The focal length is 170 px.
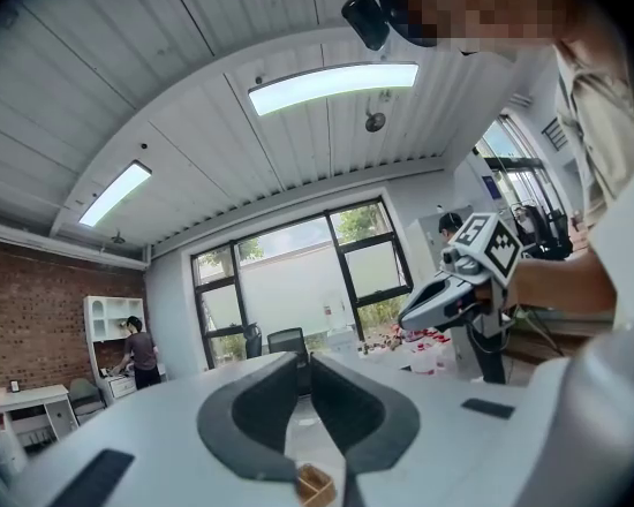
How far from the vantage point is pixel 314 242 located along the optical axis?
2.755 metres

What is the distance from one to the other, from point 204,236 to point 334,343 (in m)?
2.579

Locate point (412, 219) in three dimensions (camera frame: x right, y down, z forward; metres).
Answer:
(1.400, -0.508, 2.413)

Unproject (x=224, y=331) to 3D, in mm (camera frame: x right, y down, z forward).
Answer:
(-1544, 1306, 2506)

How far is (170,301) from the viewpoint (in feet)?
7.809

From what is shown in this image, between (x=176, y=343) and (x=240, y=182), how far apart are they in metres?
2.844

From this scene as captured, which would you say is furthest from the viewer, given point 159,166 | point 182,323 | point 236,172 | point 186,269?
point 186,269

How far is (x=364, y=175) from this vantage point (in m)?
2.480

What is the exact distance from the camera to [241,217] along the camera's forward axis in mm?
2460

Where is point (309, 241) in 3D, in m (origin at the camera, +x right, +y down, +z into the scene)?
(-0.118, -0.195, 2.767)

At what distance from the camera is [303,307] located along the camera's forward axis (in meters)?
2.546

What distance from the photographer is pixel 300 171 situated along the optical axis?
2.207 m

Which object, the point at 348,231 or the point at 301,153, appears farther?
the point at 348,231

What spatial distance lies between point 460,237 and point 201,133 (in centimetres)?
190.6

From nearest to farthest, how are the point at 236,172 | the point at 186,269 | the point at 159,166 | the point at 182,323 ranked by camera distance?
the point at 159,166, the point at 236,172, the point at 182,323, the point at 186,269

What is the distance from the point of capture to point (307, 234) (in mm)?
2796

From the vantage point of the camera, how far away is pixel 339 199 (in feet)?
8.555

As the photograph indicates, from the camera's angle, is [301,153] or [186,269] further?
[186,269]

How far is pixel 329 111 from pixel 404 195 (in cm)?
167.4

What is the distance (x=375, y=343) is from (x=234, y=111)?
3036 mm

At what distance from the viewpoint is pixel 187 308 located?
7.704ft

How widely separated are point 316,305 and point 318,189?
172.6 centimetres
